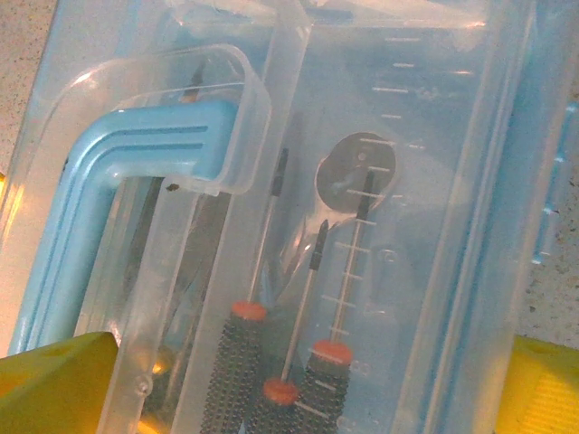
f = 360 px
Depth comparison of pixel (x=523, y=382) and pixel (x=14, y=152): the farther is pixel (x=14, y=152).
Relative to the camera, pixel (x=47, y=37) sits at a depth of 309 millimetres.
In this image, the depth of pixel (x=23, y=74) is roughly 314 millimetres.
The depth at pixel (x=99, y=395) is 89 millimetres.
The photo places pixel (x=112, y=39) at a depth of 277 millimetres.
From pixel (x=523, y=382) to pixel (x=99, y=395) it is 101 millimetres.
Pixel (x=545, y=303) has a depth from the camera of 154 millimetres.
